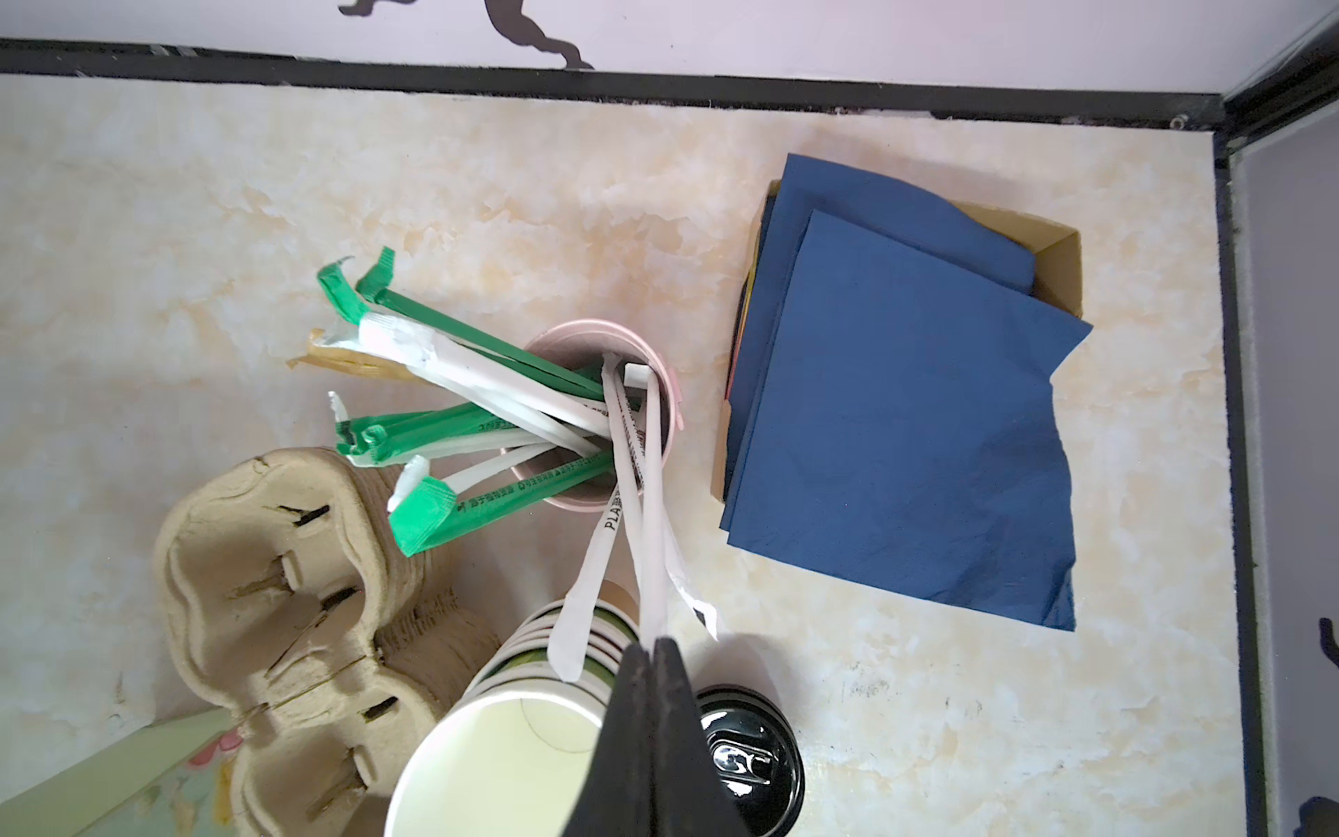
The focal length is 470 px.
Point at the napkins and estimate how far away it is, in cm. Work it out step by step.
Position in the image: (906, 435)
Opposite edges: (881, 588), (964, 215)
Size in pixels = sqrt((964 - 881)^2 + (588 - 215)^2) = 382 px
Real size ≈ 23.4 cm
Depth = focal length * real size / size in pixels = 470 * 23.4 / 382 = 28.8 cm
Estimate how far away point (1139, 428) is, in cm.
35.0
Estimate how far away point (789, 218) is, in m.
0.310
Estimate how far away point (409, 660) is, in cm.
23.5
